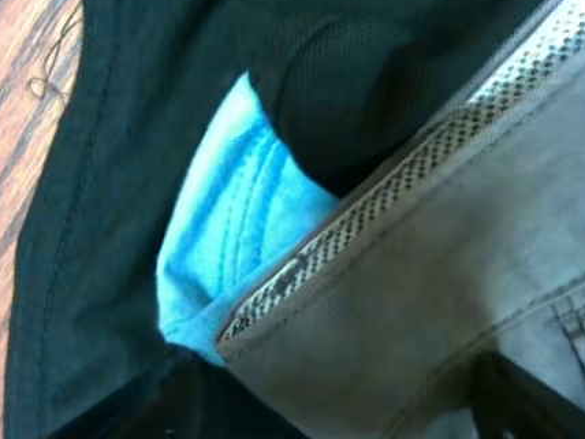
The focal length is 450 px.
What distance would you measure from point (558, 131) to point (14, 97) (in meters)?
0.125

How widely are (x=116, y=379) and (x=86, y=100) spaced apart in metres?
0.066

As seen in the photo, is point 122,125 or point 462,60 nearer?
point 462,60

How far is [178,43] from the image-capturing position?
99 mm

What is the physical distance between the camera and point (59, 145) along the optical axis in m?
0.110

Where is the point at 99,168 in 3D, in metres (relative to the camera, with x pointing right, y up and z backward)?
(-0.044, 0.012, -0.106)

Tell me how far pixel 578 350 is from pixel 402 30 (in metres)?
0.070

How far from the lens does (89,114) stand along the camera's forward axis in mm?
106

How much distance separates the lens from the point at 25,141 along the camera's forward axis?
119 millimetres

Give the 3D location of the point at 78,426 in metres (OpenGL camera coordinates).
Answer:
(-0.029, -0.029, -0.065)

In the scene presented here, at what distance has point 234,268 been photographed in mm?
96

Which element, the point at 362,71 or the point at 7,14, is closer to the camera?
the point at 362,71

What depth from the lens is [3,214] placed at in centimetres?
12.2

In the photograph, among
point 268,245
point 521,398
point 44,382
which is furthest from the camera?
point 44,382

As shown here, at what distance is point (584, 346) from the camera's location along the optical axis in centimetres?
8.0

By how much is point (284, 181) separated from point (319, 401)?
0.046 metres

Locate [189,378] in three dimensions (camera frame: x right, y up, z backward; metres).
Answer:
(-0.021, -0.032, -0.093)

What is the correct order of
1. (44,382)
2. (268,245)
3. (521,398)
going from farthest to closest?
(44,382) > (268,245) > (521,398)

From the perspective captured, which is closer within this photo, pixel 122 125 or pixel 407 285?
pixel 407 285

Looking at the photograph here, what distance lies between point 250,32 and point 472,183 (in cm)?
5.3

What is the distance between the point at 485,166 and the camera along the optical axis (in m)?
0.074

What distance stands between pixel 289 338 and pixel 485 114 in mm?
54

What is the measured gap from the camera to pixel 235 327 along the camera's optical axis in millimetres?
89
